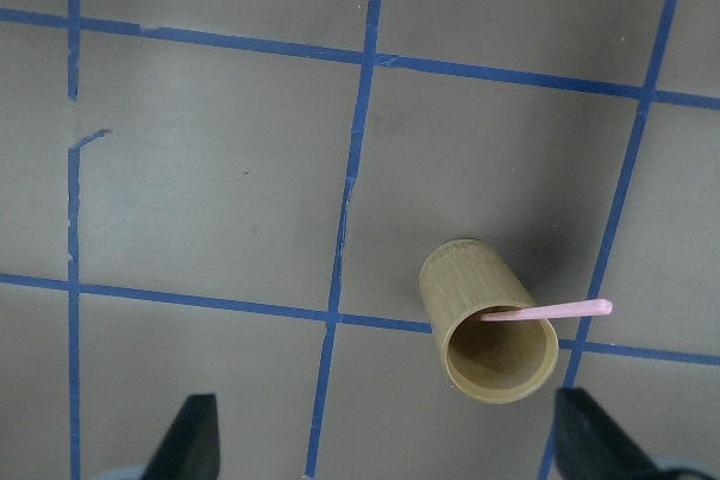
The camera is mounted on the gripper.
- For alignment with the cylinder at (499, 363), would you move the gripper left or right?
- right
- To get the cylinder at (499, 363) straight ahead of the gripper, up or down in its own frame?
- down
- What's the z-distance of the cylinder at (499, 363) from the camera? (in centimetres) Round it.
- 44 cm
